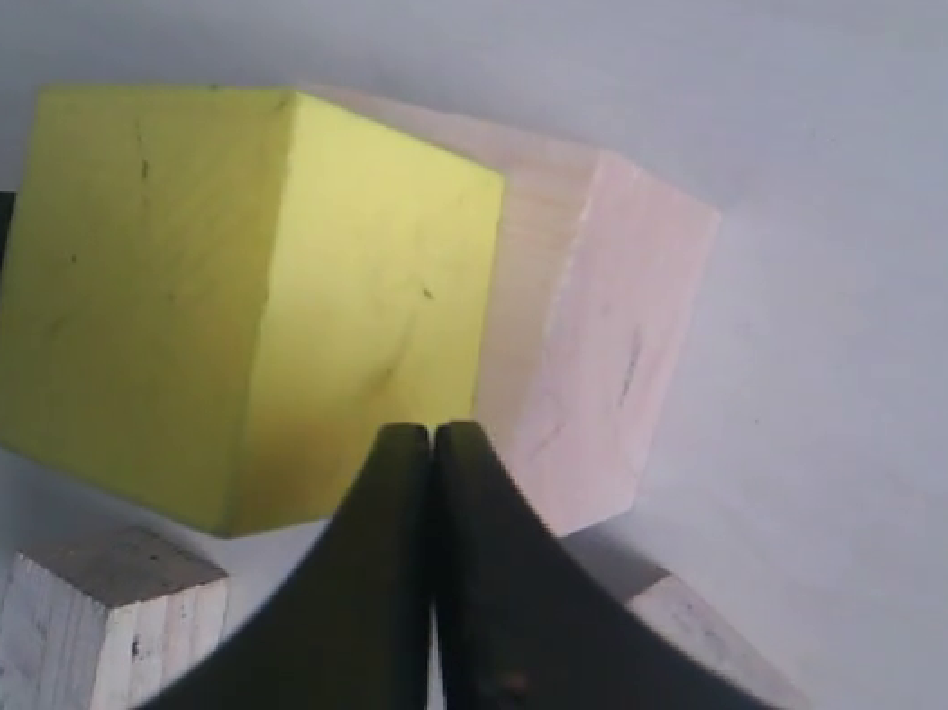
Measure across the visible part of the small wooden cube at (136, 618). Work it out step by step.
Real size ~ 6.9 cm
Edge pixels: (0, 618), (224, 618)
Size in the image = 224 - 0 = 224 px
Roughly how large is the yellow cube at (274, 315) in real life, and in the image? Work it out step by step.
Real size ~ 8.2 cm
Edge pixels: (4, 266), (479, 353)
Size in the image = sqrt((479 - 4)**2 + (353 - 266)**2) = 483 px
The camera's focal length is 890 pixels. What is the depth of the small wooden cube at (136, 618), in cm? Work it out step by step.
Depth = focal length * real size / size in the image = 890 * 6.9 / 224 = 27.4 cm
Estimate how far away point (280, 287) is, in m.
0.120
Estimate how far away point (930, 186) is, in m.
0.200
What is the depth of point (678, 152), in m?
0.232
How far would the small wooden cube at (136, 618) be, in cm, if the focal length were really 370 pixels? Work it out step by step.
Depth = focal length * real size / size in the image = 370 * 6.9 / 224 = 11.4 cm
